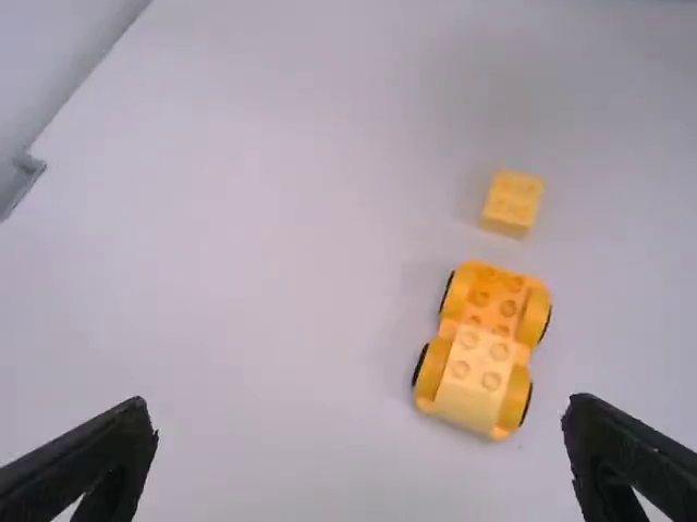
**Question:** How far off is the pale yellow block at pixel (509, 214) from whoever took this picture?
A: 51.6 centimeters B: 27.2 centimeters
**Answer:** B

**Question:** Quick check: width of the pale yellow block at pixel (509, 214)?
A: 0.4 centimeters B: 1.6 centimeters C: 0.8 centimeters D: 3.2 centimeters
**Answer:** D

